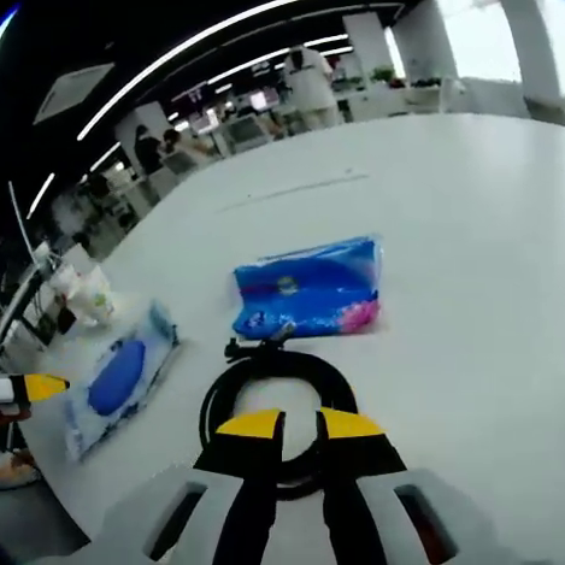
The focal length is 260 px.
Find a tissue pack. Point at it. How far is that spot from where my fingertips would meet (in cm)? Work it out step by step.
Where the fingertips would meet: at (315, 392), depth ≈ 12.8 cm
Tissue pack: at (306, 287), depth ≈ 22.7 cm
Ahead = object depth - fingertip depth = 22.7 - 12.8 = 9.9 cm
Right of the fingertips ≈ 0.0 cm
Down from the fingertips ≈ -5.6 cm
Distance = √(ahead² + right² + down²) = √(9.9² + 0.0² + (-5.6)²) = 11.4 cm
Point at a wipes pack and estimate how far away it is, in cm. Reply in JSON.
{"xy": [119, 372], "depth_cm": 22.3}
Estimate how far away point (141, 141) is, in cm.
246.5
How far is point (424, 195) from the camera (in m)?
0.291
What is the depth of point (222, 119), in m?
2.817
